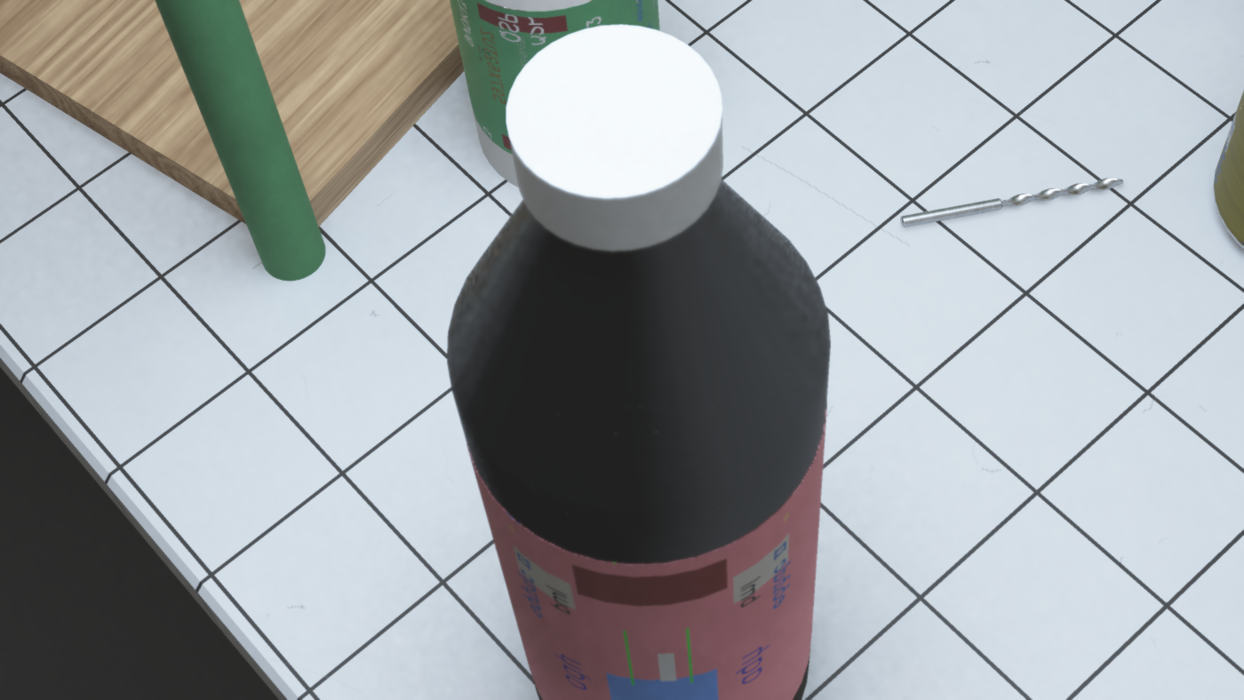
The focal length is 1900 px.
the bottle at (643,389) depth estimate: 11.3 inches.
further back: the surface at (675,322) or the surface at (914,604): The surface at (914,604).
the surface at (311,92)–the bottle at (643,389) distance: 10.1 inches.
